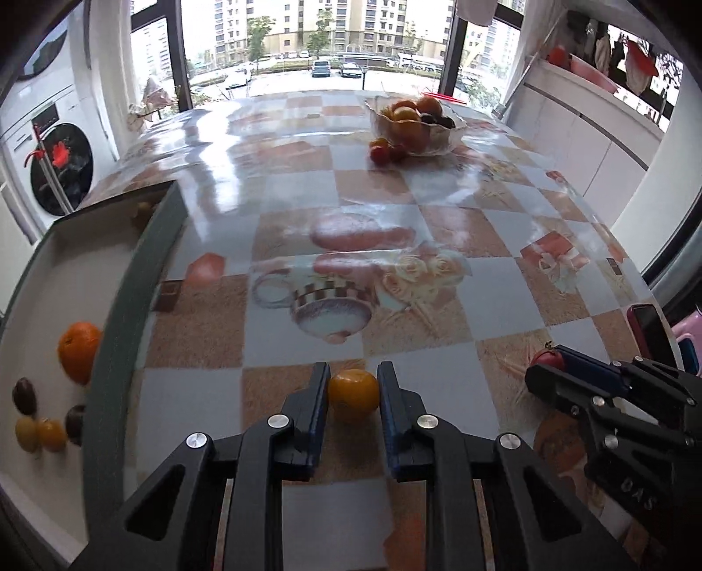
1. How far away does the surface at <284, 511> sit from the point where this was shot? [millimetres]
93
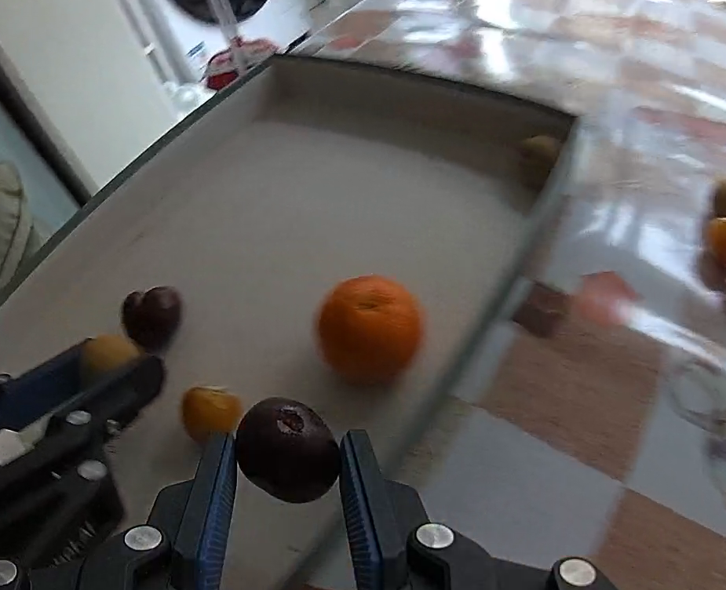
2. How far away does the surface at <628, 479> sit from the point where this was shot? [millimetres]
147
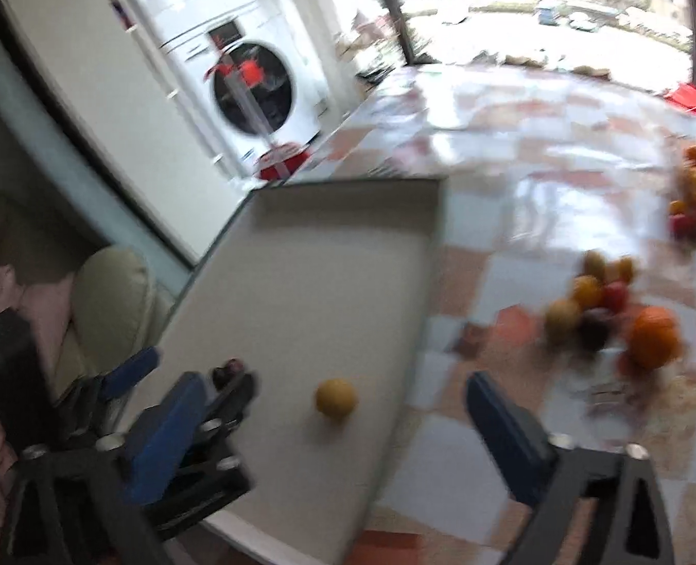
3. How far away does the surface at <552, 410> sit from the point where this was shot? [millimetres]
143
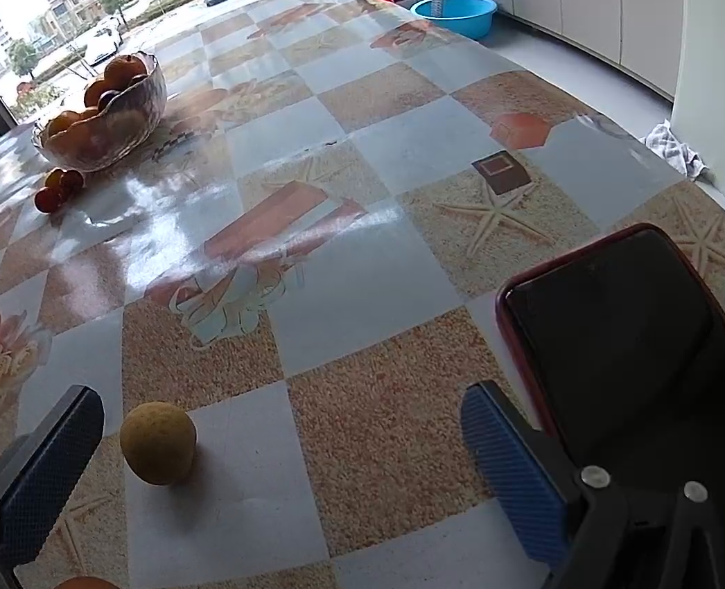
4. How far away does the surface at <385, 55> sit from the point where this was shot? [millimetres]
278
